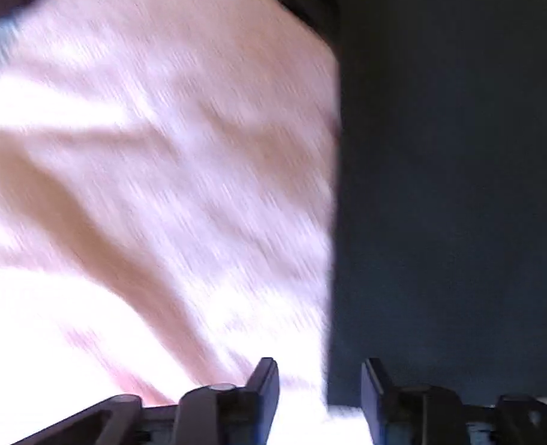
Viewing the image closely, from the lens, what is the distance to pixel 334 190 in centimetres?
27.1

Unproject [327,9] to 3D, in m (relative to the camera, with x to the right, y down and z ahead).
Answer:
(0.037, -0.164, 0.319)

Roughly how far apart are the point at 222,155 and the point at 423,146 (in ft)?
0.417

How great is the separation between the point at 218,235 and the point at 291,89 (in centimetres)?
10.8

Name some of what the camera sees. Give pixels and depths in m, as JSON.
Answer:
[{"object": "dark green T-shirt", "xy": [541, 147], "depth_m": 0.281}, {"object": "pale pink bed cover", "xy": [92, 177], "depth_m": 0.278}]

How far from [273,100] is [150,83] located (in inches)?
3.37

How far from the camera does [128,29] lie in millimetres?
310

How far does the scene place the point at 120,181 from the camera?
27.6 centimetres

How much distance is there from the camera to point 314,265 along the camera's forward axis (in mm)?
258

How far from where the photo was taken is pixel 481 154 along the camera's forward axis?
0.910 feet

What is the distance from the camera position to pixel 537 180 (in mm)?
273

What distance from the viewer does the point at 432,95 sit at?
291 millimetres

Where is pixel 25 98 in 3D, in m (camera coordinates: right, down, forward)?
(-0.185, -0.095, 0.292)

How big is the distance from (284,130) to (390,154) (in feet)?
0.224

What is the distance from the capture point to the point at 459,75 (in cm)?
29.7
